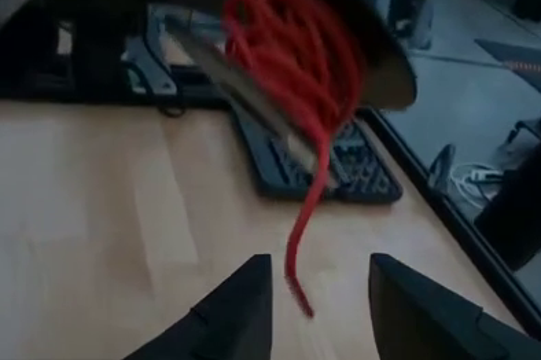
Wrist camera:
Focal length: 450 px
Work out how much the end effector should move sideways and vertically to point at the spool at (289, 41). Shift 0.8 cm left and 5.2 cm up.
What's the depth to the spool at (289, 41)? That's 13.1 cm.
